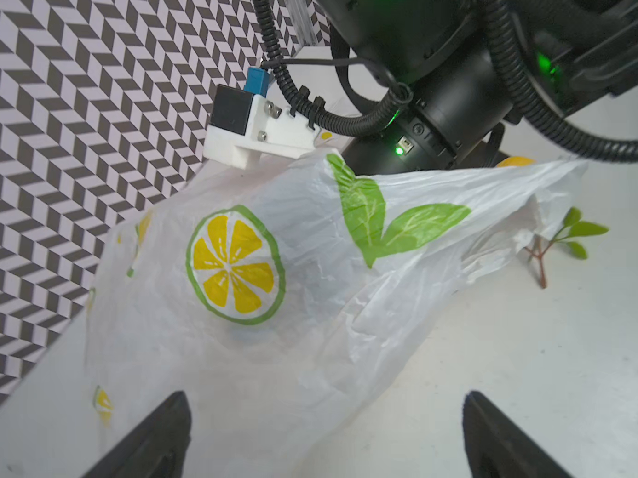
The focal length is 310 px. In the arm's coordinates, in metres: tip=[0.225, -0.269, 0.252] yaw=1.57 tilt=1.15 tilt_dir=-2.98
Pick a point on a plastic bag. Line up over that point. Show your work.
Plastic bag: pixel (270, 291)
Going straight down, the gripper lands at: (395, 446)
Error right in the image ≈ -0.030 m
Error up in the image ≈ 0.053 m
Image right, in the arm's axes = (cos(yaw), sin(yaw)) = (cos(1.57), sin(1.57)) = (0.001, 1.000)
Image up, in the arm's axes = (-sin(yaw), cos(yaw)) = (-1.000, 0.001)
Move = error right * image right + error up * image up = -0.030 * (0.001, 1.000) + 0.053 * (-1.000, 0.001) = (-0.053, -0.030) m
New position = tip + move = (0.225, -0.269) + (-0.053, -0.030) = (0.172, -0.299) m
Length of the move = sqrt((-0.053)^2 + (-0.030)^2) = 0.061 m
Lined up already (within 0.02 m)? 0.061 >= 0.02, so no
